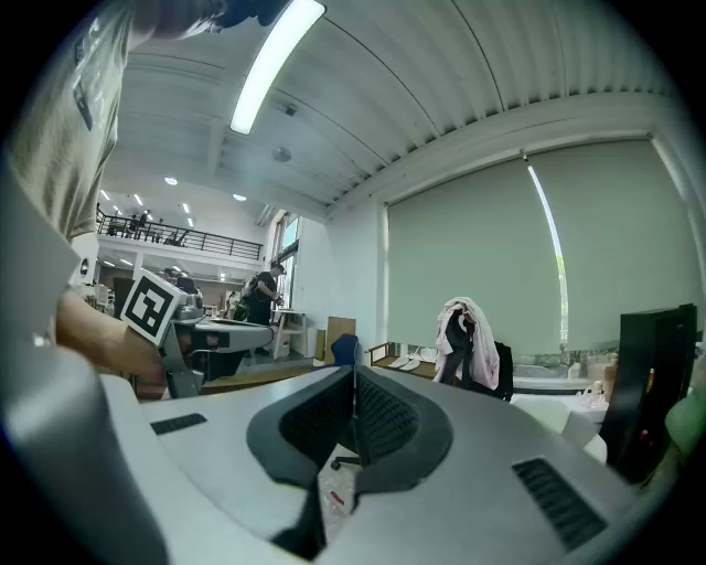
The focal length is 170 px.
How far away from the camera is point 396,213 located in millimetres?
2150

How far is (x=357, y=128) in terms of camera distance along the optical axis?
1409 millimetres

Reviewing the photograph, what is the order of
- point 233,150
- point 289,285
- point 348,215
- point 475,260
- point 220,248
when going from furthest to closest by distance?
point 220,248 > point 289,285 > point 348,215 > point 233,150 > point 475,260

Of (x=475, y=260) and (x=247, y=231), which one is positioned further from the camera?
(x=247, y=231)

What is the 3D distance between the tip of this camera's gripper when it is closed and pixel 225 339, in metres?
0.164

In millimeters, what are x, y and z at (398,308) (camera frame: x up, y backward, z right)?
(-308, -1952, 520)

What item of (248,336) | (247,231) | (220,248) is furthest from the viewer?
(247,231)

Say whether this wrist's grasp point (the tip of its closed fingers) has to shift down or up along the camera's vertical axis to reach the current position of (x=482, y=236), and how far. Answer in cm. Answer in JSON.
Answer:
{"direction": "up", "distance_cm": 49.4}

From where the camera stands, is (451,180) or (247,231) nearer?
(451,180)

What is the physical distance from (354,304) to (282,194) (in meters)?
2.116

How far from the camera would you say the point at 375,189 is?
215.5 centimetres

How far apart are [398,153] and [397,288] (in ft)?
5.538

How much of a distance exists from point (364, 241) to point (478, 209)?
141.6cm

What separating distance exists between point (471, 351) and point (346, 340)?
5.100ft

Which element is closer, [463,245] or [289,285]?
[463,245]

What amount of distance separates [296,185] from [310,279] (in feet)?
5.735

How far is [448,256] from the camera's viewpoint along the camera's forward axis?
1.585m

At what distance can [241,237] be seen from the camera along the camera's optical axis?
6.795 metres

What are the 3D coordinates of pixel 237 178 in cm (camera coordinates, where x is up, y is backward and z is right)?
(157.1, -195.1, -176.6)

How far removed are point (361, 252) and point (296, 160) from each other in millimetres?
1543

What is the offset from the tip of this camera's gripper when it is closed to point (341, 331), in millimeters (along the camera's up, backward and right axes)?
(-645, -2216, -193)

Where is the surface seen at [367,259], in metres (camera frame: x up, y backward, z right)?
(0.299, -2.150, 0.162)

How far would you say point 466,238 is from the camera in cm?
146.1

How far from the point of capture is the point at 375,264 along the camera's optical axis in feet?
6.694

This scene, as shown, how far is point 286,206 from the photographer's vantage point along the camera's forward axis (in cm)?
254.7

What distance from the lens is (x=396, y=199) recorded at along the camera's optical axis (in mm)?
2145

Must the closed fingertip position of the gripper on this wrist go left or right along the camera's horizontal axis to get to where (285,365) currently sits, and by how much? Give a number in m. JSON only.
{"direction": "left", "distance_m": 1.049}
